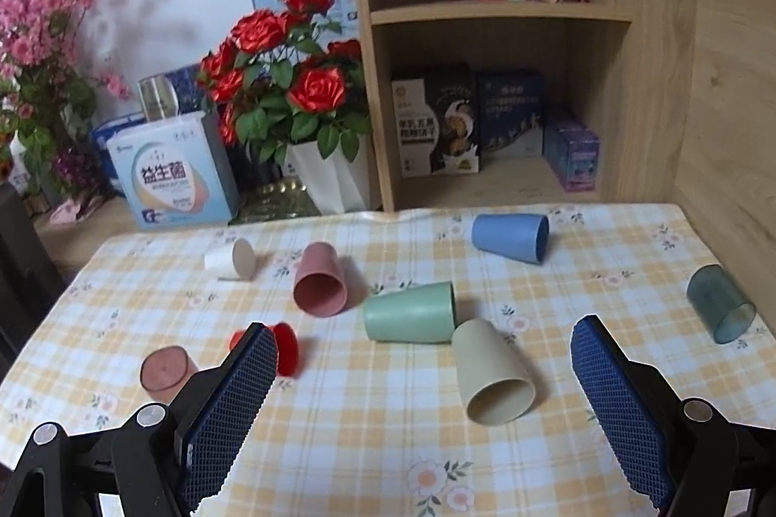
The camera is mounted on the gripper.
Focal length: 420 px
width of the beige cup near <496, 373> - 6.5cm
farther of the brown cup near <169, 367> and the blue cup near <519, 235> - The blue cup
